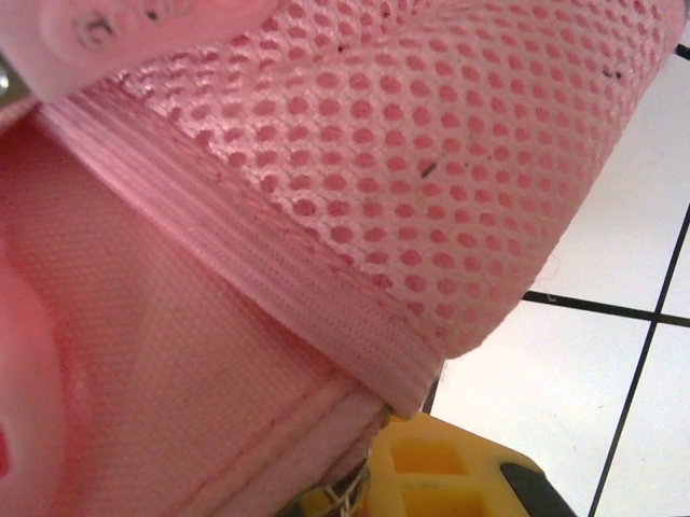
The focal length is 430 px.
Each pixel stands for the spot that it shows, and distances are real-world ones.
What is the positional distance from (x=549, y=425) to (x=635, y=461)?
0.059 metres

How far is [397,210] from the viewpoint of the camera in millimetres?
61

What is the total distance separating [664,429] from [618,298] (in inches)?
3.03

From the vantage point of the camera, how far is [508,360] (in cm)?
15.9

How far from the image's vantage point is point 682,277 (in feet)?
0.585

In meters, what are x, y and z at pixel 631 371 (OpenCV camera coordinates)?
(0.123, 0.046, 0.180)

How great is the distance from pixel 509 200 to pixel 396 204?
19mm

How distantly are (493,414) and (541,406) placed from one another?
2.3 centimetres

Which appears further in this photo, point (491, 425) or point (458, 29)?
point (491, 425)

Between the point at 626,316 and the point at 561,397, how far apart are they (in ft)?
0.141

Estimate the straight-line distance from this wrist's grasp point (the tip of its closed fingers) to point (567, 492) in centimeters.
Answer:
14.7

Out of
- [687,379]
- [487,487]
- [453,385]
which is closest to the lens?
[487,487]

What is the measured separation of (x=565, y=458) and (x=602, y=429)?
0.021 meters

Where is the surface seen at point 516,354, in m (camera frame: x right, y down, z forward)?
(0.065, 0.035, 0.160)

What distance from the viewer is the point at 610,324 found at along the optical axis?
0.171m

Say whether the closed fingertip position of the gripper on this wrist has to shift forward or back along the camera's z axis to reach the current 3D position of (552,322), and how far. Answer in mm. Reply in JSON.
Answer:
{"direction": "forward", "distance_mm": 69}

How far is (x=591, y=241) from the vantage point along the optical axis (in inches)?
6.28

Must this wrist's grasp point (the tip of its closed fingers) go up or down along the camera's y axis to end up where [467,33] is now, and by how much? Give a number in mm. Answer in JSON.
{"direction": "up", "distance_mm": 69}

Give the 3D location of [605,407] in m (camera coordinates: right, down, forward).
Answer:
(0.111, 0.062, 0.180)

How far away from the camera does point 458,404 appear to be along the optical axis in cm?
15.6

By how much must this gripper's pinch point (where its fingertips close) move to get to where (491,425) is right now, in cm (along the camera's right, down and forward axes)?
(5.4, 2.8, 7.0)

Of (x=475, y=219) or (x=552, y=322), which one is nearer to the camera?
(x=475, y=219)

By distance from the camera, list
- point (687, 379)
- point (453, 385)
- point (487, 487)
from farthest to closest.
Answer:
point (687, 379) → point (453, 385) → point (487, 487)

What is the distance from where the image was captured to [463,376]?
0.154 meters

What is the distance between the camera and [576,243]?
0.518 ft

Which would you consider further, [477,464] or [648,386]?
[648,386]

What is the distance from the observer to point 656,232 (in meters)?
0.169
